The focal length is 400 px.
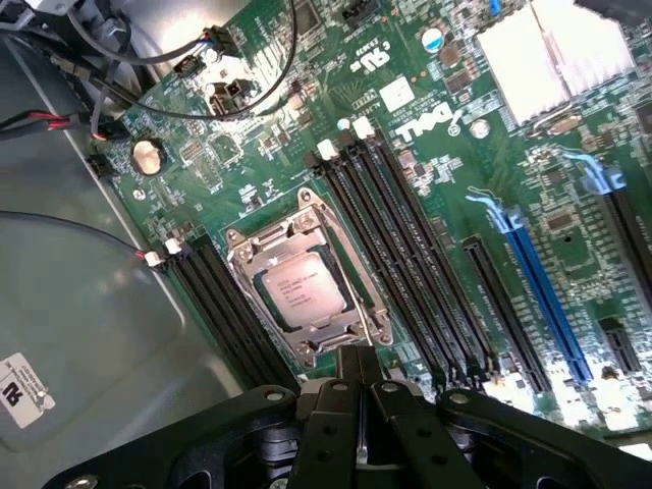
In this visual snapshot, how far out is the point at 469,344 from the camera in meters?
0.219

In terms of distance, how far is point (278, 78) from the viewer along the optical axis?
19.3 cm

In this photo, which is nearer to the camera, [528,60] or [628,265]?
[528,60]

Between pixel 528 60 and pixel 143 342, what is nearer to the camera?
pixel 528 60

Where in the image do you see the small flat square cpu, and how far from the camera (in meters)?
(304, 287), 0.232 meters

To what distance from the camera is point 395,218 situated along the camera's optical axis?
0.677 ft

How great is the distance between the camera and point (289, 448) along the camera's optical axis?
10.3 centimetres

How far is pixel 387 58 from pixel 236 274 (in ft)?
0.488

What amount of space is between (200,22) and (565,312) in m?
0.249

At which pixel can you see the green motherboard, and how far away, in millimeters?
(428, 154), 195 millimeters

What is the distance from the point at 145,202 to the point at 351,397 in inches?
8.31

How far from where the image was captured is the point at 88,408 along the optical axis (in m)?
0.201

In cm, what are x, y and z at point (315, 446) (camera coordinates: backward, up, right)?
(-8.0, -4.0, -0.2)

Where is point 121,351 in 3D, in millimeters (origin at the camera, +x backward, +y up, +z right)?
(-228, -59, -117)

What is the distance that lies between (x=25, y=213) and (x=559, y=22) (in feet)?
0.868

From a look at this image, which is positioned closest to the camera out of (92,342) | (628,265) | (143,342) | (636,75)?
(636,75)

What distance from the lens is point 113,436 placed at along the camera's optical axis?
0.678 feet

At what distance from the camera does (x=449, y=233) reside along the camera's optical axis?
20.4cm

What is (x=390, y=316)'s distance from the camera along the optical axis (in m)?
0.230
